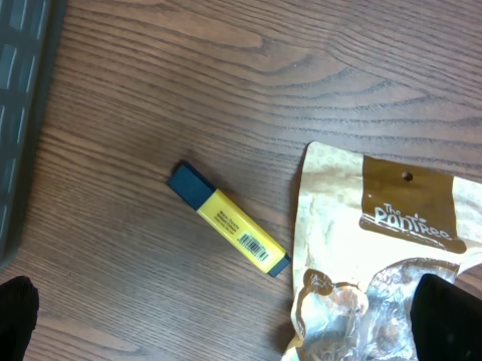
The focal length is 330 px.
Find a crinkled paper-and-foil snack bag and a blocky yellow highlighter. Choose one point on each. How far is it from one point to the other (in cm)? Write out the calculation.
Crinkled paper-and-foil snack bag: at (400, 222), depth ≈ 22.4 cm
Blocky yellow highlighter: at (194, 189), depth ≈ 25.1 cm
Offset across the image ≈ 14.5 cm
Depth offset = 25.1 - 22.4 = 2.7 cm
Distance = sqrt(offset across the image^2 + depth offset^2) = sqrt(14.5^2 + 2.7^2) = 14.7 cm
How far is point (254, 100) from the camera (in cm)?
25.5
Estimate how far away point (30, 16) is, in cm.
19.9
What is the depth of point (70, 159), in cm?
27.4
